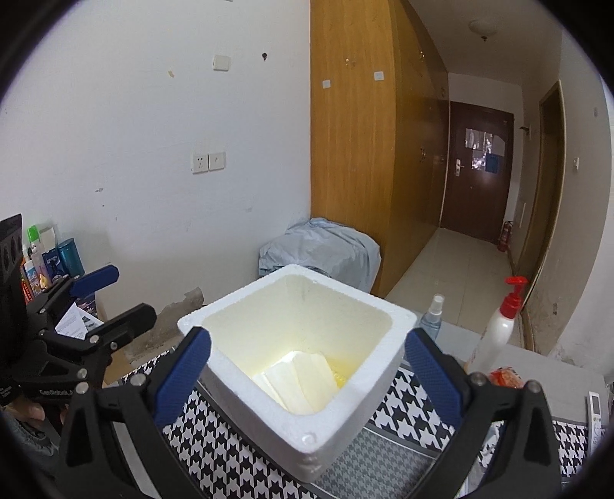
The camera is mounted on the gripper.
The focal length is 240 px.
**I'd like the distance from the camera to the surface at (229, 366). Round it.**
About 0.16 metres.

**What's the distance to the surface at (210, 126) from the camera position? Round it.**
About 0.90 metres.

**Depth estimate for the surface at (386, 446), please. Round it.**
About 0.22 metres.

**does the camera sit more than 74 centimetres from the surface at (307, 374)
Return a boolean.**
False

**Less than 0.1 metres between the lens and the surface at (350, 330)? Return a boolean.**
False

